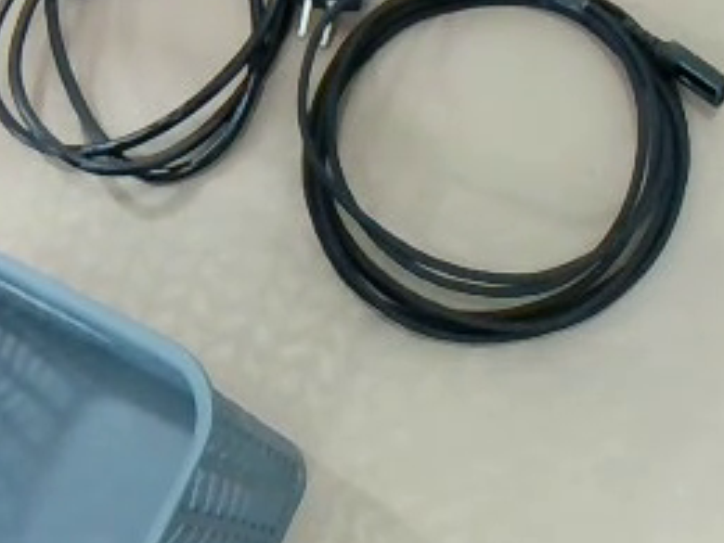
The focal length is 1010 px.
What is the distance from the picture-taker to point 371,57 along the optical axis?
0.452 metres

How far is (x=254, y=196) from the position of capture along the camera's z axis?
1.464ft

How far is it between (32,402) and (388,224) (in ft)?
0.591

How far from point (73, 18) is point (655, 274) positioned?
0.321 m

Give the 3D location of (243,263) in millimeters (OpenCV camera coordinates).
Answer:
(-52, -4, 439)

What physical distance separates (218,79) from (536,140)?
0.469ft

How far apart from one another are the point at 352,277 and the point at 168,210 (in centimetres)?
10.0

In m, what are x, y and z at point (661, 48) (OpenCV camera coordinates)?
(0.125, -0.094, 0.402)

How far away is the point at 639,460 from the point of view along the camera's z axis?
37.3cm

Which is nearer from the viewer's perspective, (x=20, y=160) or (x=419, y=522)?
(x=419, y=522)

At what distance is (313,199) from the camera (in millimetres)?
423

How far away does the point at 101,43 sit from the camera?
49.5cm

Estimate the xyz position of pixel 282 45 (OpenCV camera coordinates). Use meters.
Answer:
(-0.037, -0.106, 0.465)

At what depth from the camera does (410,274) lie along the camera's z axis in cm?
41.7

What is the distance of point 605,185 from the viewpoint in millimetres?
409

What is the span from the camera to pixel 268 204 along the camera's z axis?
0.444m

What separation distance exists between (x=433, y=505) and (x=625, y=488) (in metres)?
0.076

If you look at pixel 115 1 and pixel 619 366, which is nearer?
pixel 619 366

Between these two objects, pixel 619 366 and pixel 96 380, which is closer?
pixel 619 366

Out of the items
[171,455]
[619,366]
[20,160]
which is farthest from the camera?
[20,160]

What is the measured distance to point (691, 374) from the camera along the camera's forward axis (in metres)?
0.378

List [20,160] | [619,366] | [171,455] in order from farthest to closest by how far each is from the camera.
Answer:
[20,160]
[171,455]
[619,366]

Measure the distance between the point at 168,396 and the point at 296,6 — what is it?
190 millimetres
